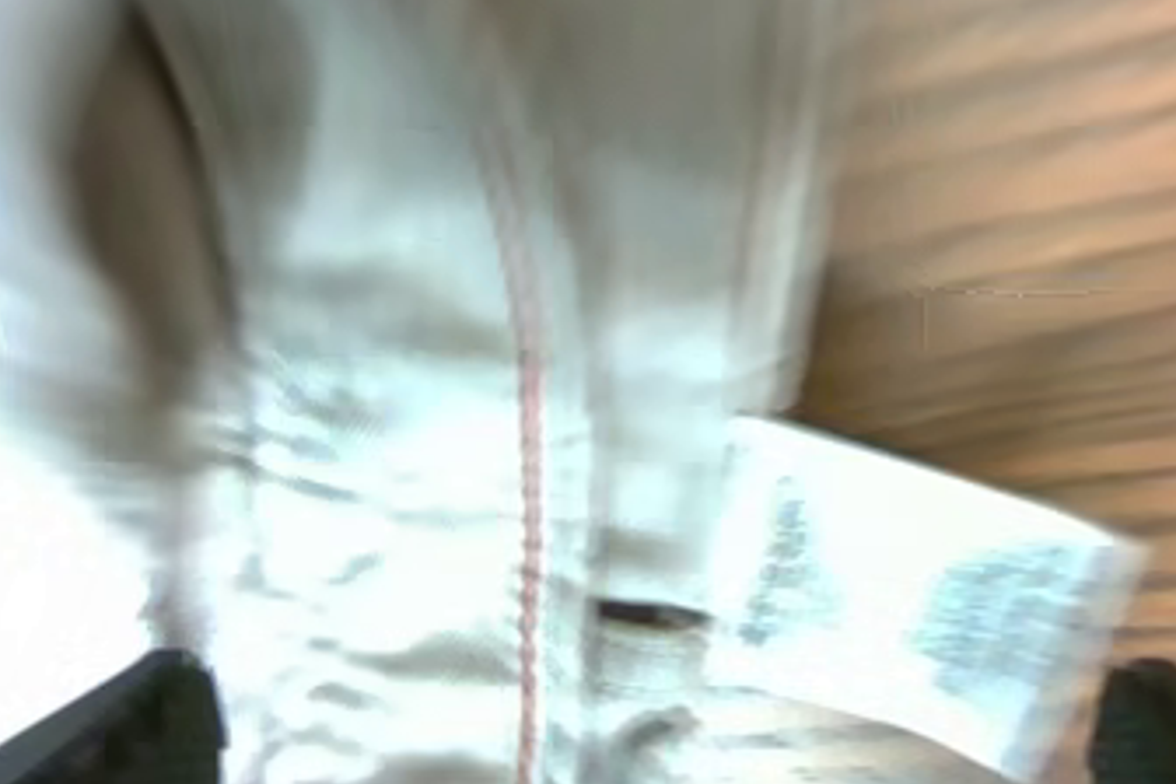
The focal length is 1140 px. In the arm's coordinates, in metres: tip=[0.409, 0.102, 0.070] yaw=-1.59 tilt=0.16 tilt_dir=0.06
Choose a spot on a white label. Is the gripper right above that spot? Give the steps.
White label: pixel (925, 593)
Going straight down, the gripper lands at: (663, 410)
Error right in the picture ≈ 0.034 m
Error up in the picture ≈ -0.015 m
Picture right, in the arm's axes = (cos(yaw), sin(yaw)) = (cos(-1.59), sin(-1.59)) = (-0.019, -1.000)
Picture up, in the arm's axes = (-sin(yaw), cos(yaw)) = (1.000, -0.019)
Move = error right * picture right + error up * picture up = 0.034 * (-0.019, -1.000) + (-0.015) * (1.000, -0.019) = (-0.016, -0.034) m
Goal = tip + move = (0.409, 0.102) + (-0.016, -0.034) = (0.393, 0.068) m
Distance to move = sqrt((-0.016)^2 + (-0.034)^2) = 0.038 m
Lined up (within 0.02 m)? 0.038 >= 0.02, so no
